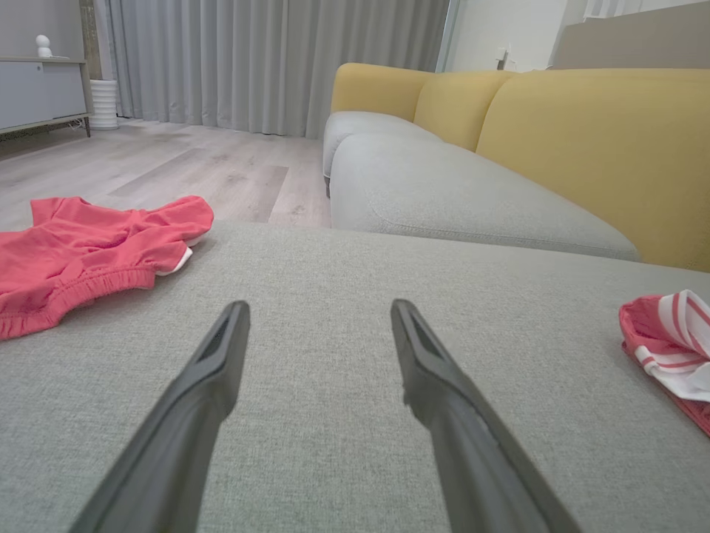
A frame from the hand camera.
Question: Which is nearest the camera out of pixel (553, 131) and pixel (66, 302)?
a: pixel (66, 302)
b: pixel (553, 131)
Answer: a

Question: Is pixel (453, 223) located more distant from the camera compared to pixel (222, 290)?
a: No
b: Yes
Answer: b

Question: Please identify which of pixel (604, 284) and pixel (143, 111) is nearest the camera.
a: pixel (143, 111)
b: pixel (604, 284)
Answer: b

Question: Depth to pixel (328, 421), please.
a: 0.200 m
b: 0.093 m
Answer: a

